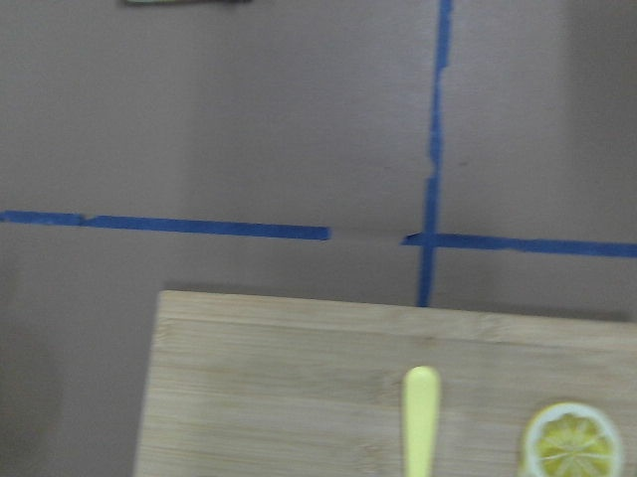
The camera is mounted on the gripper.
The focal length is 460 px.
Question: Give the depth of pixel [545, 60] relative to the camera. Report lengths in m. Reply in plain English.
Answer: The depth of pixel [545, 60] is 0.342 m.

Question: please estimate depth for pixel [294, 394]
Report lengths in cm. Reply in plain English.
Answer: The camera is separated from pixel [294, 394] by 31.3 cm.

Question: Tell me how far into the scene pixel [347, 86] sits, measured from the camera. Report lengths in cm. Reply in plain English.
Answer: In this image, the depth of pixel [347, 86] is roughly 35.3 cm.

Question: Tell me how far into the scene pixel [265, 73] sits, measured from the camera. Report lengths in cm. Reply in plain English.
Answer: The camera is separated from pixel [265, 73] by 36.1 cm.

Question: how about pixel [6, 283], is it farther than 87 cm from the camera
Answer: No.

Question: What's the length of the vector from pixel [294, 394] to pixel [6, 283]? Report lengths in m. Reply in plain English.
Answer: A straight line from pixel [294, 394] to pixel [6, 283] would be 0.241 m long.

